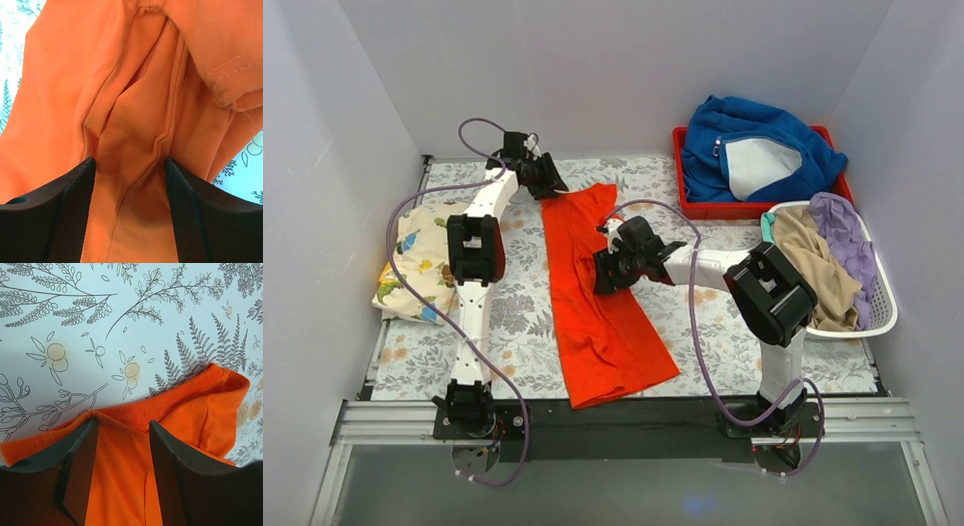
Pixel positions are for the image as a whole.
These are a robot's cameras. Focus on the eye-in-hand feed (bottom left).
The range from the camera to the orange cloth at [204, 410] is 7.8 inches.
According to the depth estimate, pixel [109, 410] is 6.1 inches from the camera.
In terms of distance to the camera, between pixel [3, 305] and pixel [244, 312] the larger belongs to pixel [244, 312].
